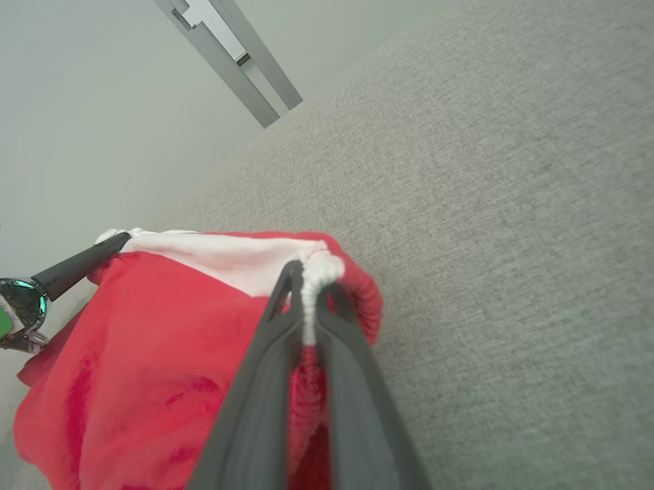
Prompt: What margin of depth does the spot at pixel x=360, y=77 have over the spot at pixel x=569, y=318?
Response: Looks like 17.7 cm.

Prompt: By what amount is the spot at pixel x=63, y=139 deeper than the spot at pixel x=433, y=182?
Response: My estimate is 45.1 cm.

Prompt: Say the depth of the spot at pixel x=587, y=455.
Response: The depth is 8.6 cm.

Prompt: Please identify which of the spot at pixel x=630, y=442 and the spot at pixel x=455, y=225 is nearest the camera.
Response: The spot at pixel x=630, y=442 is the nearer one.

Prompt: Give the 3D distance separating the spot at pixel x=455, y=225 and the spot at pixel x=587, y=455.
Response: approx 8.3 cm

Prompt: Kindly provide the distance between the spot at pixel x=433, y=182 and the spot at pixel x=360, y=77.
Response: Somewhere around 16.5 cm.

